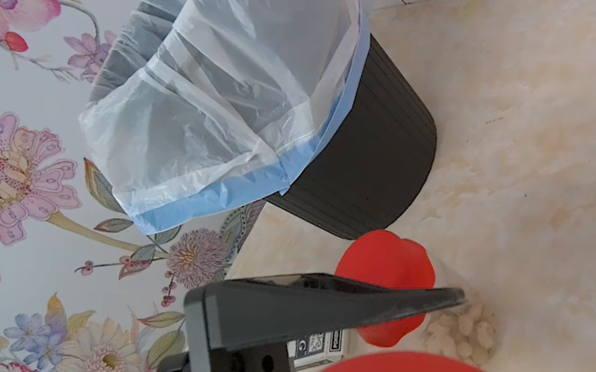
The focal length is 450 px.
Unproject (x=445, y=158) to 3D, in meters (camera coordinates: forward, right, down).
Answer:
(0.475, 0.162, -0.029)

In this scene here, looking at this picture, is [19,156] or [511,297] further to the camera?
[19,156]

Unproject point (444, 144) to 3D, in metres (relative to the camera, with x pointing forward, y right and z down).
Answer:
(0.488, 0.165, -0.044)

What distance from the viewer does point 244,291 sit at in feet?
0.481

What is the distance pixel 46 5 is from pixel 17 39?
0.167ft

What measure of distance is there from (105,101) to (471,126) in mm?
332

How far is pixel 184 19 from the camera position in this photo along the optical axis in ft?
1.085

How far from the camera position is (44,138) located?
2.201ft

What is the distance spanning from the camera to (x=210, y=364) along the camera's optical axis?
0.146 m

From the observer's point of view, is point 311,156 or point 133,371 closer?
point 311,156

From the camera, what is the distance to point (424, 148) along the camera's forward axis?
1.553 feet

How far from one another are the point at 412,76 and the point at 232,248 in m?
0.407

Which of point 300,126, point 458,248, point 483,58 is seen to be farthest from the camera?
point 483,58

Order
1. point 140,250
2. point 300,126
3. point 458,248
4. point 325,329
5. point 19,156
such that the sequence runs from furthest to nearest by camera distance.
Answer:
point 140,250 > point 19,156 > point 458,248 > point 300,126 > point 325,329

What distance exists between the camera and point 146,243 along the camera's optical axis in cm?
74.5

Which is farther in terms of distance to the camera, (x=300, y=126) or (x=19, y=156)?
(x=19, y=156)

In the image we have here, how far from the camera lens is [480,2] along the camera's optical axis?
1.819ft

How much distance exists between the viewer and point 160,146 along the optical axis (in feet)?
1.253

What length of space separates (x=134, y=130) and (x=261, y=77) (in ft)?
0.331

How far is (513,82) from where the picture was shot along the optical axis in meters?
0.449

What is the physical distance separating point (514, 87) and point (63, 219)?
59.7 cm

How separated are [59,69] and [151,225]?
1.156ft

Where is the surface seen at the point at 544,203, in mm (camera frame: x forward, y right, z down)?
(354, 212, 13)
